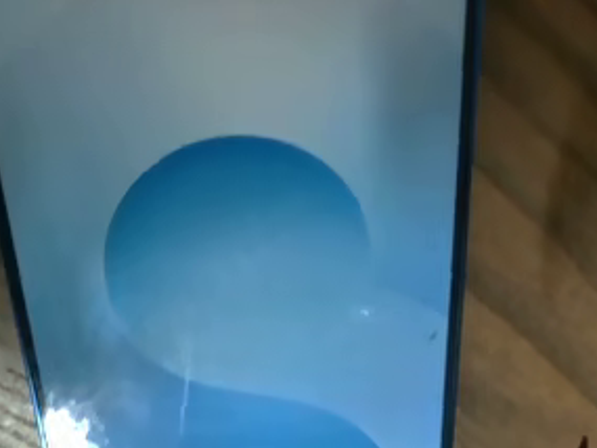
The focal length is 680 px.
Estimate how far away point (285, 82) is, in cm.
10.4
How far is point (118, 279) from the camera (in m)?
0.113
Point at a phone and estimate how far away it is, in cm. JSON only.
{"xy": [223, 82], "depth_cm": 10.4}
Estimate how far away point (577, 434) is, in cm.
14.3
